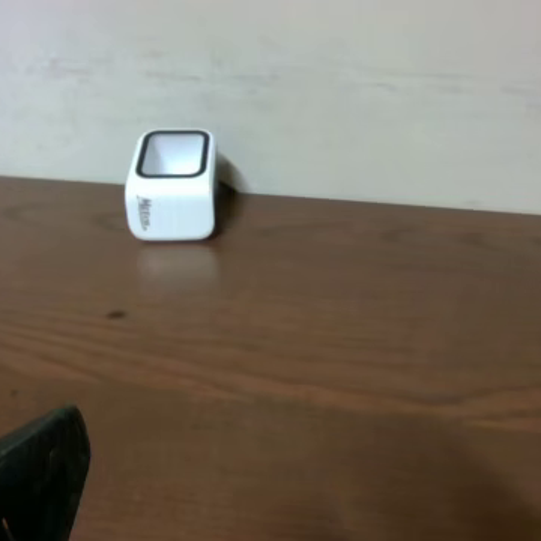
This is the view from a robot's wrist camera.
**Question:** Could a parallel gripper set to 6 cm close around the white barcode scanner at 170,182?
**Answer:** no

